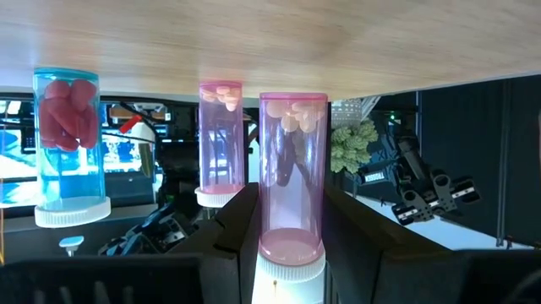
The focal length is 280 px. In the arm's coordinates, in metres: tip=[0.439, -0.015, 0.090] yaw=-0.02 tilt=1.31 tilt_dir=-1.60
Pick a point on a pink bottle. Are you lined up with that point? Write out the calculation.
Pink bottle: pixel (292, 111)
Where the gripper would land if lowered vertically: (301, 67)
Error right in the image ≈ -0.004 m
Error up in the image ≈ 0.021 m (measured parallel to the ground, though from here the point appears below the landing spot)
Image right, in the arm's axes = (cos(yaw), sin(yaw)) = (cos(-0.02), sin(-0.02)) = (1.000, -0.020)
Image up, in the arm's axes = (-sin(yaw), cos(yaw)) = (0.020, 1.000)
Move = error right × image right + error up × image up = -0.004 × (1.000, -0.020) + 0.021 × (0.020, 1.000) = (-0.004, 0.021) m
Target = tip + move = (0.439, -0.015) + (-0.004, 0.021) = (0.435, 0.006) m
Length of the move = √((-0.004)² + 0.021²) = 0.021 m
Lined up (within 0.02 m)? 0.021 ≥ 0.02, so no
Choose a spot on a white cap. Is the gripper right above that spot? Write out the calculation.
White cap: pixel (72, 216)
Where the gripper would land if lowered vertically: (301, 67)
Error right in the image ≈ -0.089 m
Error up in the image ≈ 0.002 m
Image right, in the arm's axes = (cos(yaw), sin(yaw)) = (cos(-0.02), sin(-0.02)) = (1.000, -0.020)
Image up, in the arm's axes = (-sin(yaw), cos(yaw)) = (0.020, 1.000)
Move = error right × image right + error up × image up = -0.089 × (1.000, -0.020) + 0.002 × (0.020, 1.000) = (-0.089, 0.004) m
Target = tip + move = (0.439, -0.015) + (-0.089, 0.004) = (0.350, -0.011) m
Length of the move = √((-0.089)² + 0.004²) = 0.089 m
Lined up (within 0.02 m)? 0.089 ≥ 0.02, so no
